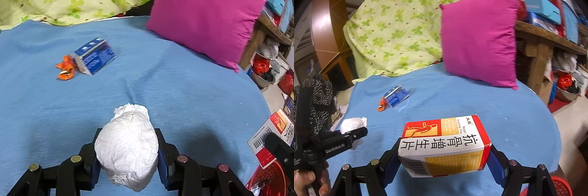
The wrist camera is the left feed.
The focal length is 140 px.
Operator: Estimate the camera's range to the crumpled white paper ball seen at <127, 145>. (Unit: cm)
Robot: About 8.3 centimetres.
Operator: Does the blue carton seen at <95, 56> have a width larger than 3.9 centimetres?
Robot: Yes
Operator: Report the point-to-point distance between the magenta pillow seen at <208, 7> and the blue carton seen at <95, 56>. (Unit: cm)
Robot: Around 34.6 centimetres, point to point.
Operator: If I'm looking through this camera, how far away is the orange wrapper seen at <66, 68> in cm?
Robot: 32.2 centimetres or so.
